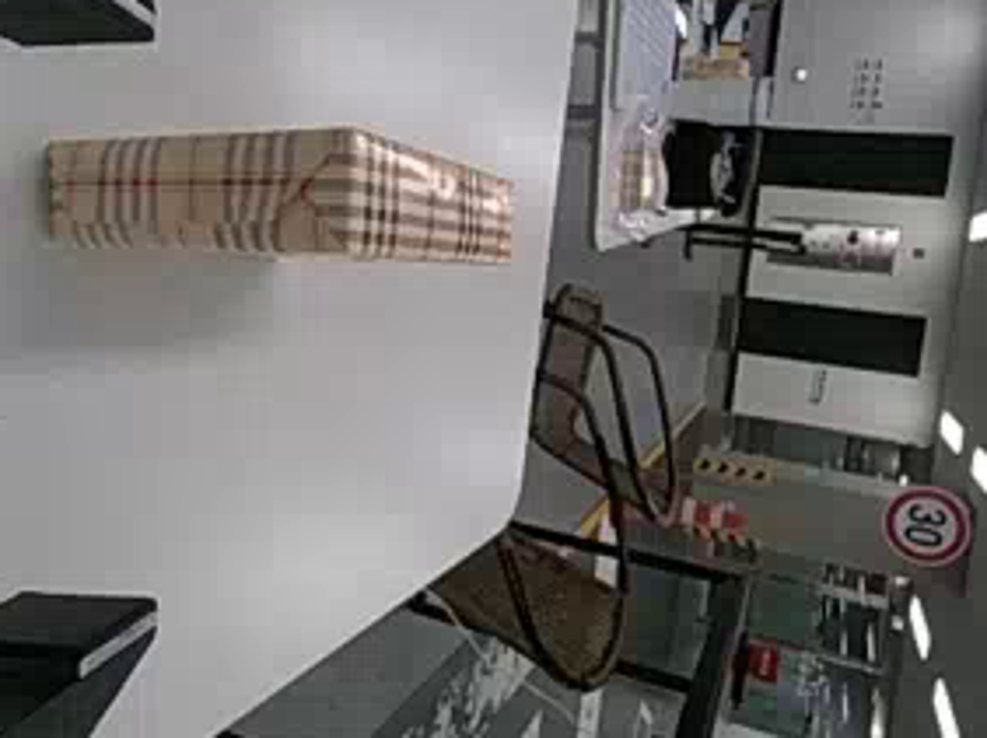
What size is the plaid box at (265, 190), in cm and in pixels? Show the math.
Actual size: about 13.7 cm
Opposite edges: (49, 181), (507, 201)
Size in the image = sqrt((507 - 49)^2 + (201 - 181)^2) = 458 px
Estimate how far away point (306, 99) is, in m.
0.32
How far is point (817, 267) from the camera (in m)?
10.19
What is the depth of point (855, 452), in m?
10.13
